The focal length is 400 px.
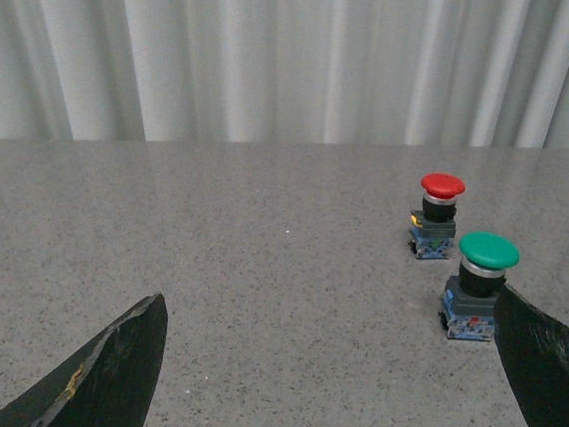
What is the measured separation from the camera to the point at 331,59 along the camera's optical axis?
1.989 feet

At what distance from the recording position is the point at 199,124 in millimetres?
682

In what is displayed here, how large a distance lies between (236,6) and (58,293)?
0.457 m

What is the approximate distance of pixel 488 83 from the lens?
2.040 feet

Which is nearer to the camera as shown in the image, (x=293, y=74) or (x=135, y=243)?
(x=135, y=243)

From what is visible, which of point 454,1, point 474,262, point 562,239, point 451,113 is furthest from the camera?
point 451,113

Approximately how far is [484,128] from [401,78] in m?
0.166

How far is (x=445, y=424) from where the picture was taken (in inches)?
9.07

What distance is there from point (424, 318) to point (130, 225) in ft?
1.019

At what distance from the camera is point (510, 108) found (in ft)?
2.154

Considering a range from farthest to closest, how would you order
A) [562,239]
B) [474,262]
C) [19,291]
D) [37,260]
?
1. [562,239]
2. [37,260]
3. [19,291]
4. [474,262]

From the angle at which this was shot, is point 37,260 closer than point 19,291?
No

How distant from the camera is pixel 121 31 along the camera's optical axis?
605 mm

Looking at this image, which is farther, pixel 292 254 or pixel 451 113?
pixel 451 113

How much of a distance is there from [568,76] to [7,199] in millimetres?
826

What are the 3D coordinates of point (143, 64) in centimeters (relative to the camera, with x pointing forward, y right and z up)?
(60.9, -21.5, 22.8)

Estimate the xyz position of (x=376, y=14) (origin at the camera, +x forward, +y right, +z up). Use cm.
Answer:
(59.2, 13.7, 29.6)

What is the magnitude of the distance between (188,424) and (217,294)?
0.117m

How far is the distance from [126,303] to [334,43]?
47.3 centimetres

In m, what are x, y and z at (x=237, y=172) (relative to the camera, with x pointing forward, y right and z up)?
(0.562, -0.066, 0.057)

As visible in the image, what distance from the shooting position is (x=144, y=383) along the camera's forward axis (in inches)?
3.40

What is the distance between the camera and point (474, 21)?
59.5cm

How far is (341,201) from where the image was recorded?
1.588 ft
